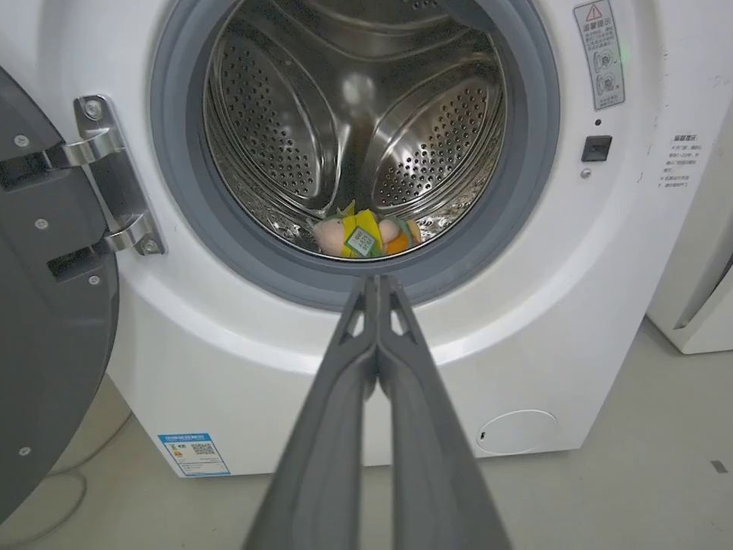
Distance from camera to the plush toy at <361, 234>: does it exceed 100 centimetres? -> No
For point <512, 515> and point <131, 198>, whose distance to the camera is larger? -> Point <512, 515>
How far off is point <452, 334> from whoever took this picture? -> Approximately 43.4 centimetres
